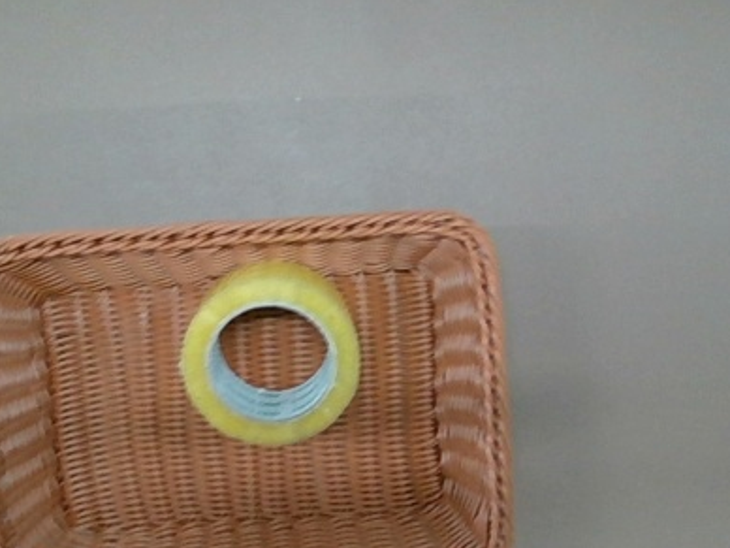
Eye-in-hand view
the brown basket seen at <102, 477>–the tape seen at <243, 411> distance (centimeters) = 11.7
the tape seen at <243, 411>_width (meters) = 0.107
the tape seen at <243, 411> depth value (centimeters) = 45.5
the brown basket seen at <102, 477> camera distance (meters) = 0.492
